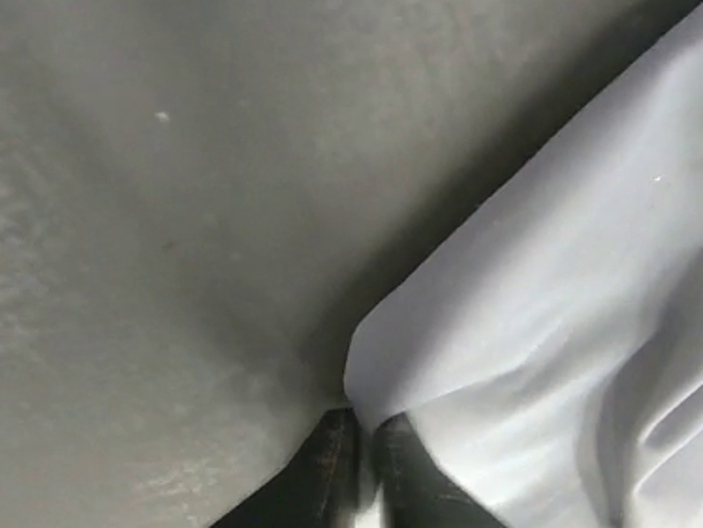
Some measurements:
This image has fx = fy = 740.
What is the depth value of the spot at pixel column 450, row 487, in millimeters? It's about 99 millimetres away.
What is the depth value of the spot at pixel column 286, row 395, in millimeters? It's about 151 millimetres away.
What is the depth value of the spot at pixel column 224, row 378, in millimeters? It's about 145 millimetres away.
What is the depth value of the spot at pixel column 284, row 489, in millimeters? It's about 98 millimetres away.
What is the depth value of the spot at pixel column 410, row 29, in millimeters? It's about 119 millimetres away.
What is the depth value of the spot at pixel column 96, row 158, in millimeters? It's about 116 millimetres away.
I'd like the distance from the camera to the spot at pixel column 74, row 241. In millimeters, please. 121 millimetres or so.
